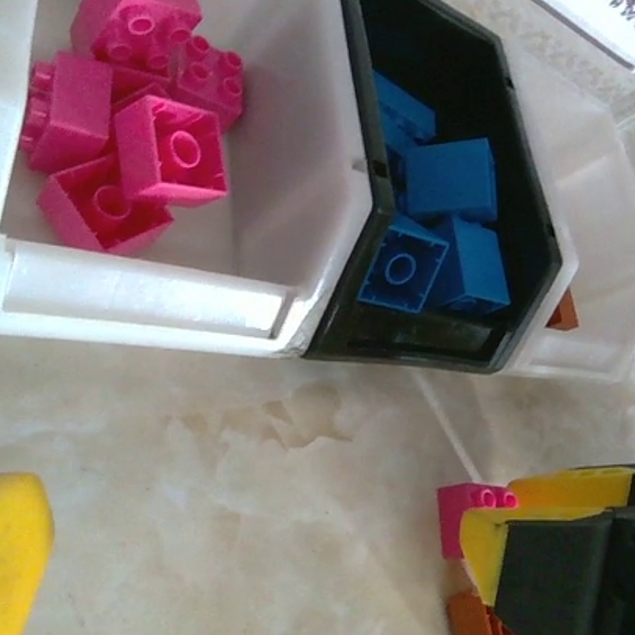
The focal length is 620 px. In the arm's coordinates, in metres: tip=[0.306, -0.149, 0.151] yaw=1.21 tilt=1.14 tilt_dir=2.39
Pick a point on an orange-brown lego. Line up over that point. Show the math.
Orange-brown lego: at (477, 631)
Going straight down, the gripper lands at: (60, 575)
Error right in the image: about 0.168 m
Error up in the image: about -0.011 m
Image right, in the arm's axes = (cos(yaw), sin(yaw)) = (cos(1.21), sin(1.21)) = (0.353, 0.936)
Image up, in the arm's axes = (-sin(yaw), cos(yaw)) = (-0.936, 0.353)
Move = error right * image right + error up * image up = 0.168 * (0.353, 0.936) + (-0.011) * (-0.936, 0.353) = (0.070, 0.153) m
New position = tip + move = (0.306, -0.149) + (0.070, 0.153) = (0.376, 0.004) m
Length of the move = sqrt(0.070^2 + 0.153^2) = 0.168 m
Lined up before the move (within 0.02 m)? 0.168 >= 0.02, so no
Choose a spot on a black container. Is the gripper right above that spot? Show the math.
Black container: at (408, 36)
Going straight down, the gripper lands at: (60, 575)
Error right in the image: about 0.090 m
Error up in the image: about 0.255 m
Image right, in the arm's axes = (cos(yaw), sin(yaw)) = (cos(1.21), sin(1.21)) = (0.353, 0.936)
Image up, in the arm's axes = (-sin(yaw), cos(yaw)) = (-0.936, 0.353)
Move = error right * image right + error up * image up = 0.090 * (0.353, 0.936) + 0.255 * (-0.936, 0.353) = (-0.207, 0.174) m
New position = tip + move = (0.306, -0.149) + (-0.207, 0.174) = (0.099, 0.025) m
Length of the move = sqrt((-0.207)^2 + 0.174^2) = 0.270 m
Lined up (within 0.02 m)? 0.270 >= 0.02, so no
